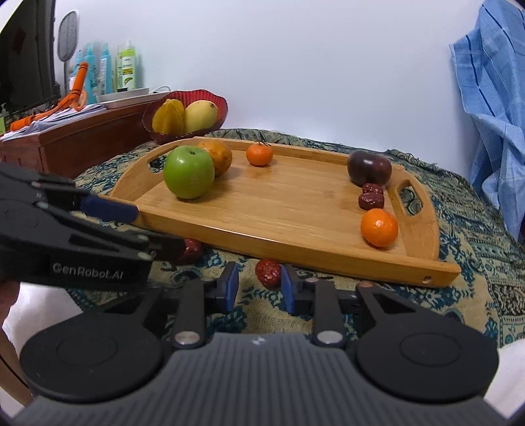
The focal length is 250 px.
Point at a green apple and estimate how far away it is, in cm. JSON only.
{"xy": [188, 166], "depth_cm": 24.8}
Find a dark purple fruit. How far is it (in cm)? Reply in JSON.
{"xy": [365, 166], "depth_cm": 30.0}
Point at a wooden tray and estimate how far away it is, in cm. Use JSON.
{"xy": [294, 210], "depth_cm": 26.1}
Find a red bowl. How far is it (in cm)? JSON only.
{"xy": [190, 96], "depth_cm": 64.9}
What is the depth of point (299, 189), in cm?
30.5
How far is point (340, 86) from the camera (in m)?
0.62
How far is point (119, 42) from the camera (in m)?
0.72
